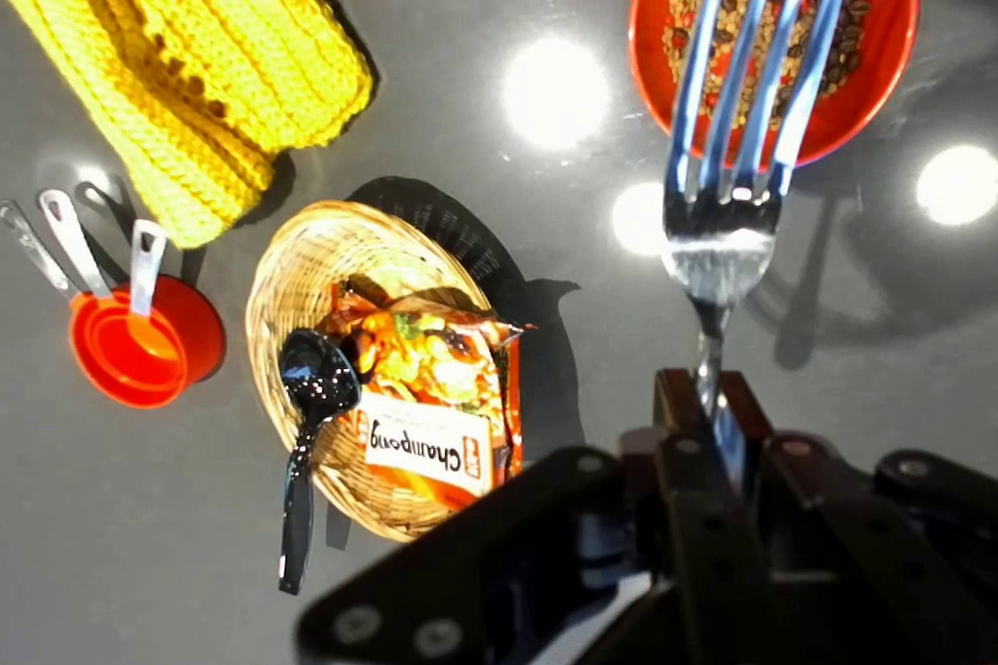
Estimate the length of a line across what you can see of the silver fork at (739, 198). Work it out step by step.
True size ≈ 2.6 cm
Edges: (665, 178), (780, 210)
Size in the image = √((780 - 665)² + (210 - 178)²) = 119 px
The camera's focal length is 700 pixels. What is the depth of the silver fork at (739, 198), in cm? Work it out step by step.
Distance from the camera = focal length · true size / size in the image = 700 · 2.6 / 119 = 15.3 cm
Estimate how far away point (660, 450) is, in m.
0.127
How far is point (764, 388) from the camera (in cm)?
48.7
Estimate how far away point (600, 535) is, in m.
0.120
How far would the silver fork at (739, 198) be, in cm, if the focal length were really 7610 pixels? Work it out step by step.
Distance from the camera = focal length · true size / size in the image = 7610 · 2.6 / 119 = 166.3 cm
